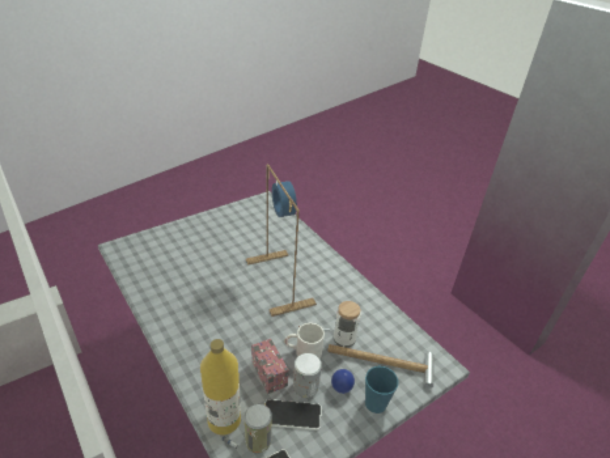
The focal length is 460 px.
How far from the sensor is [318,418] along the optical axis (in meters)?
1.231

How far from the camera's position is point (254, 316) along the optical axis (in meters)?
1.518

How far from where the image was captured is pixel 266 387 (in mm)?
1288

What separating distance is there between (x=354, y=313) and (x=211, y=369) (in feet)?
1.569

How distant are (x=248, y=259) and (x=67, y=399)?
1103mm

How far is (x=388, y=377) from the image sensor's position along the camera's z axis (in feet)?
4.125

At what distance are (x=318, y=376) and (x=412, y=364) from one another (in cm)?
30.7

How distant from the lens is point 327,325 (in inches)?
59.17

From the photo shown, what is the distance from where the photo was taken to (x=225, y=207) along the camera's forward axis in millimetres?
2003

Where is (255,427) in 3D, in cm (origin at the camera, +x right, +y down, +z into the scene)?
(-11.6, 46.8, 108.3)

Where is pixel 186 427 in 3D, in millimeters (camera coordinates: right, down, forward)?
(-501, 842, 1950)

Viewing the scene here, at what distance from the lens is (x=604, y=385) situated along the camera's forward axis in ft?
7.310

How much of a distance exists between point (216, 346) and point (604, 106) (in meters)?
1.630

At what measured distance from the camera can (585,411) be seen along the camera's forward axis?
6.915 ft

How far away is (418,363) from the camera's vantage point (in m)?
1.401

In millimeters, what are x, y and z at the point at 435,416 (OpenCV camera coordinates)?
(581, 841, 2048)

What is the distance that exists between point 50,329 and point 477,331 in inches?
87.21
